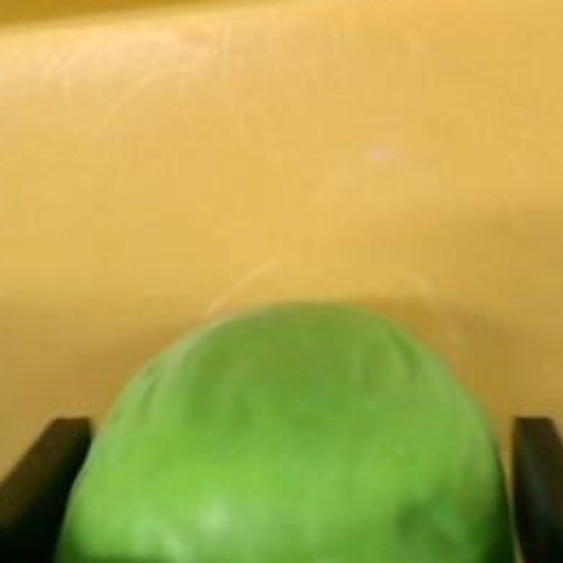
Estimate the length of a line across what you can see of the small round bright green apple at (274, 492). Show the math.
Physical size ≈ 6.6 cm
Opposite edges: (72, 492), (505, 492)
Size in pixels = 505 − 72 = 433 px
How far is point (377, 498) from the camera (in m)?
0.115
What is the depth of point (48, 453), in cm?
14.1
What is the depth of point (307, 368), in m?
0.126
